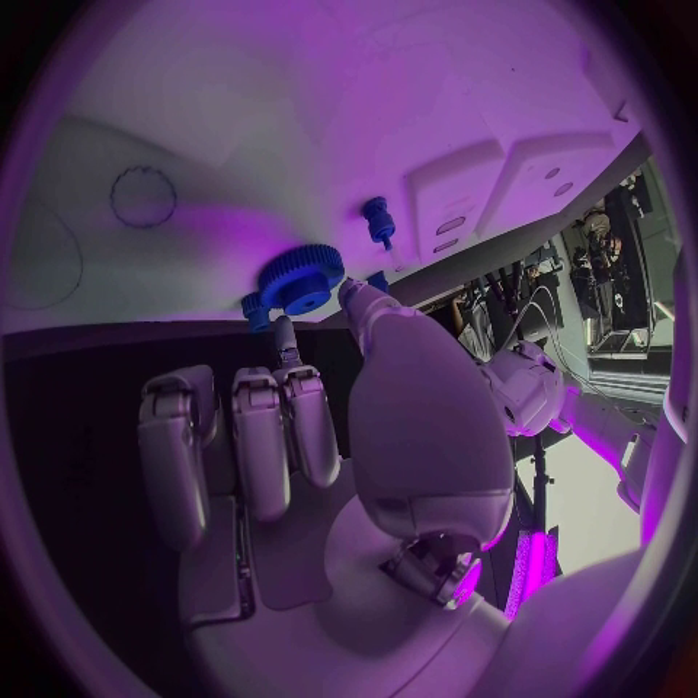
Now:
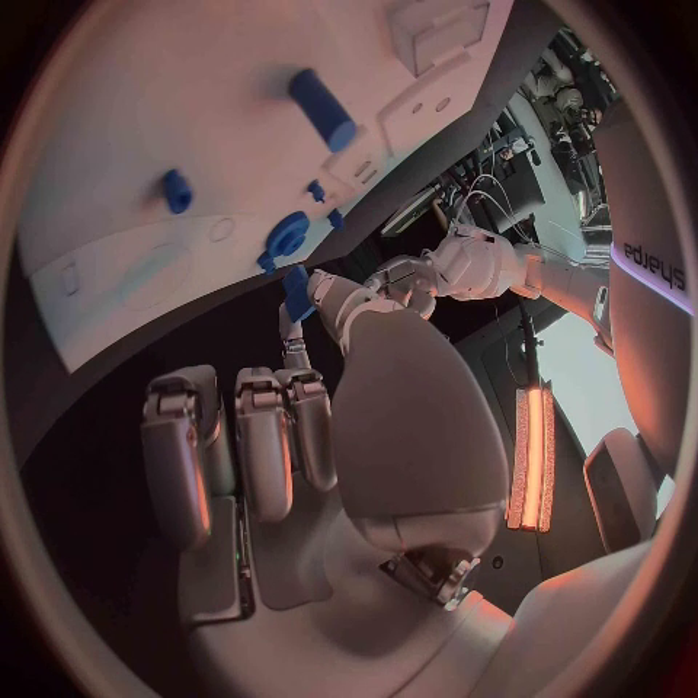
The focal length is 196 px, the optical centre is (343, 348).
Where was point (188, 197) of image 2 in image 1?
moved
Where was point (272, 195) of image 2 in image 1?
[291, 172]
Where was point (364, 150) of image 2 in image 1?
[473, 191]
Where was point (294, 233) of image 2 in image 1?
[313, 282]
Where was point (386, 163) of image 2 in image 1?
[468, 236]
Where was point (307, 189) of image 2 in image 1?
[361, 210]
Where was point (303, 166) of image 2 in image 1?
[379, 139]
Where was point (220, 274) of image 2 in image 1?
[166, 299]
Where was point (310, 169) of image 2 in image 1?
[386, 163]
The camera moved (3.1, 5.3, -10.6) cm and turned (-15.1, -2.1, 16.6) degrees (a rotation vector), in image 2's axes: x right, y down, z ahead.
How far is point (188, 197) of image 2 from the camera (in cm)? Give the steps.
Match in image 1: it moved, so can't triangulate
Estimated depth: about 6.4 cm
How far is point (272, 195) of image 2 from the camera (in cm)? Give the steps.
Match in image 1: (291, 172)
Lens distortion: too large to triangulate
Estimated depth: about 15.2 cm
